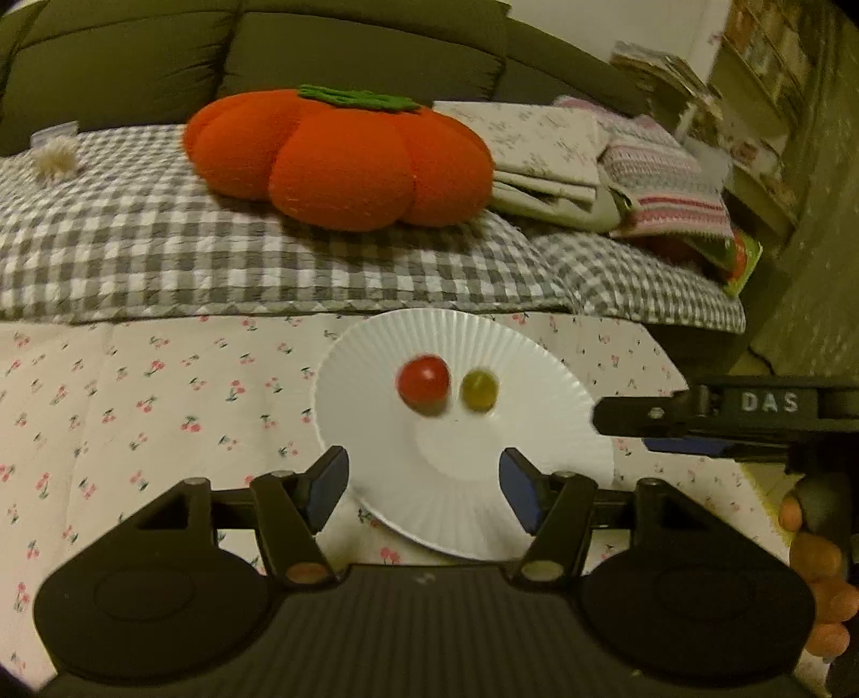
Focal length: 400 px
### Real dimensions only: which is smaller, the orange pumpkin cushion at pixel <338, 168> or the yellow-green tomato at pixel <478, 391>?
yellow-green tomato

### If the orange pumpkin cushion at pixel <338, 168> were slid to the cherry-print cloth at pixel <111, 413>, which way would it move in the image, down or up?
down

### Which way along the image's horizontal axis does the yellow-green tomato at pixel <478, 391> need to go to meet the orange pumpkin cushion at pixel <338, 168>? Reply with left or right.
left

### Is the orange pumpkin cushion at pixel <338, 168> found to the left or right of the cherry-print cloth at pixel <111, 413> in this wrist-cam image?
right

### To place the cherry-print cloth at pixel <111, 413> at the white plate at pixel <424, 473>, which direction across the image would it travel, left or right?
right

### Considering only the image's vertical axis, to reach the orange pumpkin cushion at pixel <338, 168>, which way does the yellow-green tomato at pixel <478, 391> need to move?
up

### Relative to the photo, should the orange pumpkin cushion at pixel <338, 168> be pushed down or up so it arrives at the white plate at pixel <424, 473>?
down

